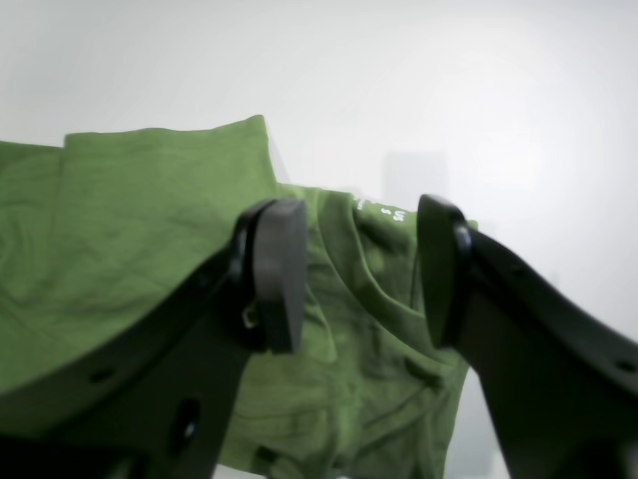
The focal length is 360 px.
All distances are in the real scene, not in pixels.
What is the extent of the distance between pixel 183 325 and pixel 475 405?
212 mm

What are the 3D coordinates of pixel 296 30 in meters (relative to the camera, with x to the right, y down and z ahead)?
(-0.015, -0.149, 0.263)

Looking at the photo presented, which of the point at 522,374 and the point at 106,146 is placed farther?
the point at 106,146

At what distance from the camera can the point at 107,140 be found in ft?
0.821

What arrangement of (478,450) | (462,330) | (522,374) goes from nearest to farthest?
(522,374) → (462,330) → (478,450)

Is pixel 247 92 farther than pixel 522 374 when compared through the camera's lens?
Yes

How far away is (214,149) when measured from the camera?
0.249 meters

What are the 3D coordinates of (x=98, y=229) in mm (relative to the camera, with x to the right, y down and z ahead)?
(-132, -6, 234)

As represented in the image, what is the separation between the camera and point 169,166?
0.805 ft

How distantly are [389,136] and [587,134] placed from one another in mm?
143

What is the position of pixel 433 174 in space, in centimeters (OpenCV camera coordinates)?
(7.8, -4.4, 24.1)

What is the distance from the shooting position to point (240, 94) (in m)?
0.256

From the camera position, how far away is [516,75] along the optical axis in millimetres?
251

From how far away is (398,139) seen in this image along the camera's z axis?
0.246 m

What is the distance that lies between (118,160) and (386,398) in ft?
0.731

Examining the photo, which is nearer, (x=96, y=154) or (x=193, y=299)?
(x=193, y=299)

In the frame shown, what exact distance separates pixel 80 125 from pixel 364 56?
0.645 feet

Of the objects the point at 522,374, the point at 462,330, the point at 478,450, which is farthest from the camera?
the point at 478,450

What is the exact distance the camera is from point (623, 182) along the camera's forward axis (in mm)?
233

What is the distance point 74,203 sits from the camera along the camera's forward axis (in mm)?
239

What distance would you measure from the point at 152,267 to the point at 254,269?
0.153 meters

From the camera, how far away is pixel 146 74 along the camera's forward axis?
26.1 centimetres
